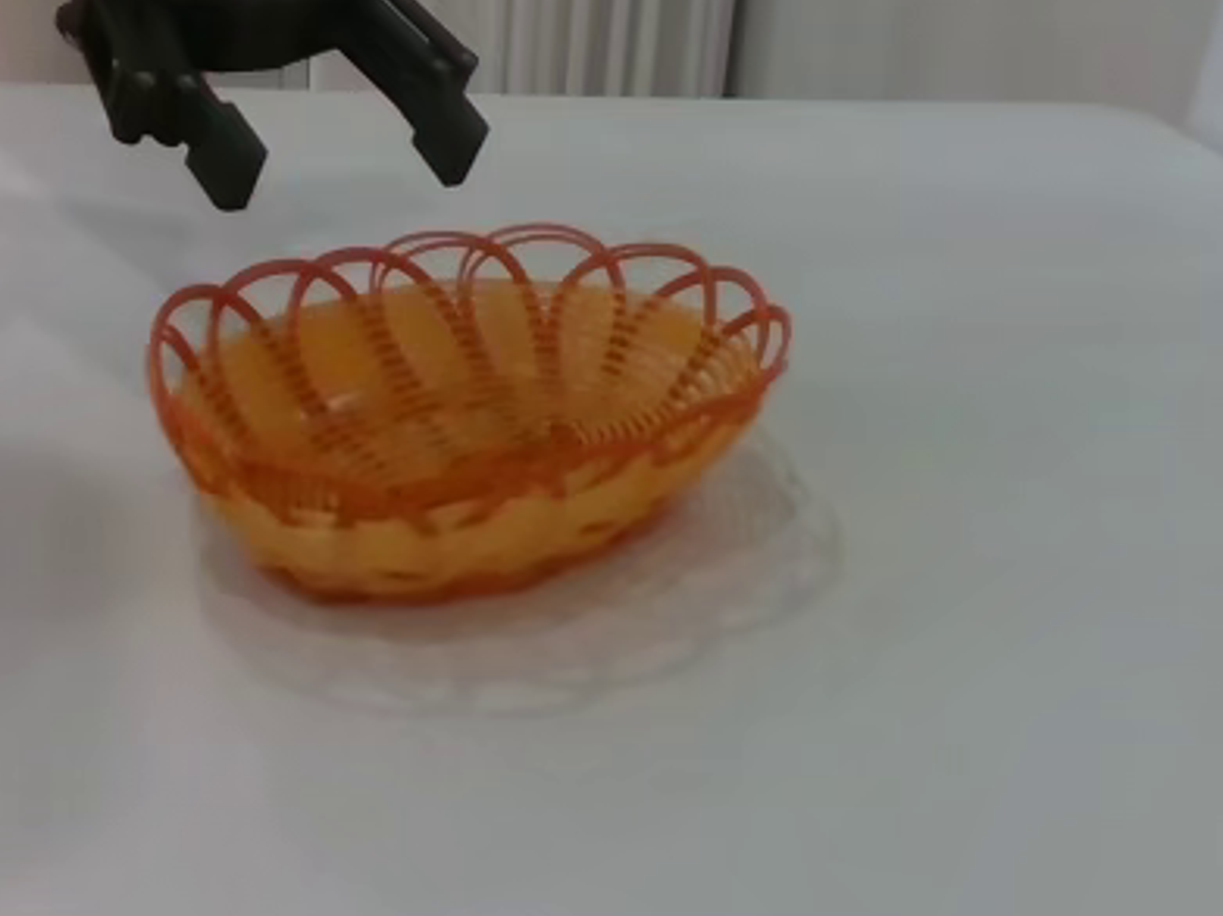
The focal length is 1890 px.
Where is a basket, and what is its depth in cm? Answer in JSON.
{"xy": [433, 423], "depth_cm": 50.6}
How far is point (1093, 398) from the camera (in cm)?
58.2
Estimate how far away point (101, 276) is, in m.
0.61
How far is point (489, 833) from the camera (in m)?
0.36
